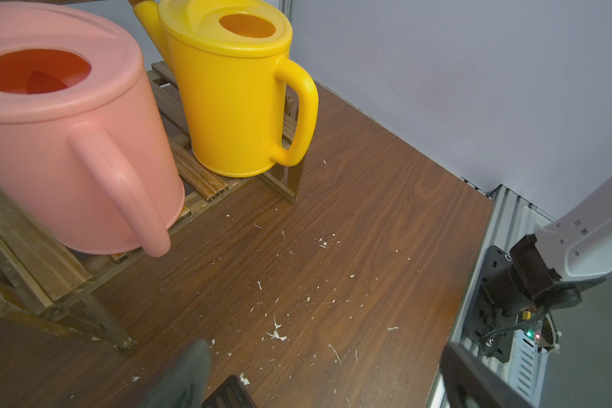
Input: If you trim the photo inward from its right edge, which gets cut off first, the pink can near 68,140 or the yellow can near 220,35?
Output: the yellow can
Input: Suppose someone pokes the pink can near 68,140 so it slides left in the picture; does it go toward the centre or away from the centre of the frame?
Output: away from the centre
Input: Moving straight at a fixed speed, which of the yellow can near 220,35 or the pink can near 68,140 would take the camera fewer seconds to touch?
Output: the pink can
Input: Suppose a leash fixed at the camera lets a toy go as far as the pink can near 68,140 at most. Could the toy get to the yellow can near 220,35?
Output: no
